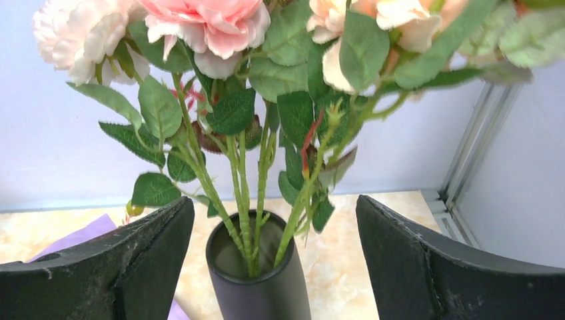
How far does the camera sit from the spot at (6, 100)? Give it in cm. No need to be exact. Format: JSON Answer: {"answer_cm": 44}
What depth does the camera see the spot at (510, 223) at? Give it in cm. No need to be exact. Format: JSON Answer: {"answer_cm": 42}
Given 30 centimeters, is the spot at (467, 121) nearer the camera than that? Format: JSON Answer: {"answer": false}
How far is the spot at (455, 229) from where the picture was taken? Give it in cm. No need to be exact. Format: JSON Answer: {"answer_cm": 50}
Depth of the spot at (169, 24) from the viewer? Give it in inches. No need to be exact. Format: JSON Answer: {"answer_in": 5}
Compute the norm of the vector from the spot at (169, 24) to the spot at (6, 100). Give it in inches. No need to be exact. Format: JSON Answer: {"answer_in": 19}
